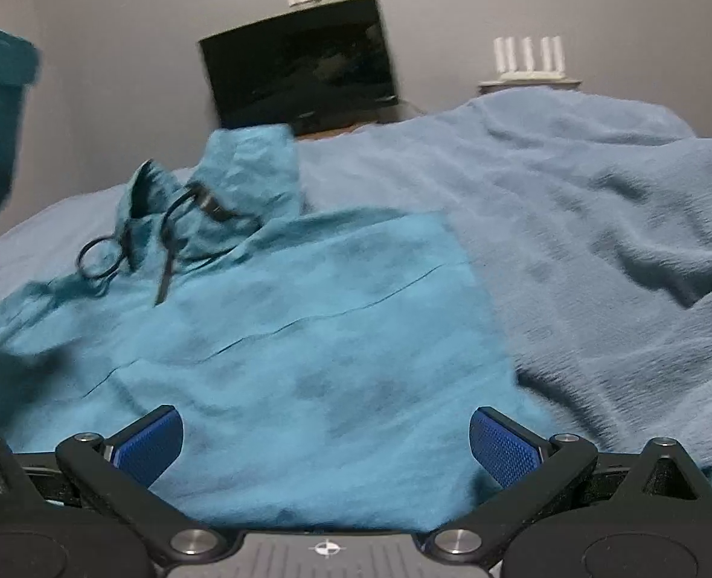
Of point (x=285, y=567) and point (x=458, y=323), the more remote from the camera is point (x=458, y=323).
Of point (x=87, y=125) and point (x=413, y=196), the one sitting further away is point (x=87, y=125).
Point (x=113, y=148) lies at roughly 211cm from the camera.
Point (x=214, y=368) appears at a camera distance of 33cm.
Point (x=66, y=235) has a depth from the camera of 77cm.
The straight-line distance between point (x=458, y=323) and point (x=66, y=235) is 82cm.
